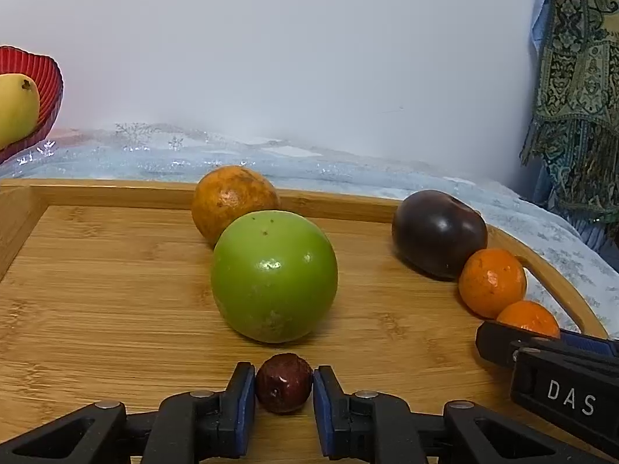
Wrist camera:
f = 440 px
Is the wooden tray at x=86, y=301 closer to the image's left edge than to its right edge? yes
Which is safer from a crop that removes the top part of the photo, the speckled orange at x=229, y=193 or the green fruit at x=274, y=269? the green fruit
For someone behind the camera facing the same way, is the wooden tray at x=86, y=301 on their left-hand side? yes
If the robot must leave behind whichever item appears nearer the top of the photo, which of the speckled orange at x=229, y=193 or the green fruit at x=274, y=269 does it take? the green fruit
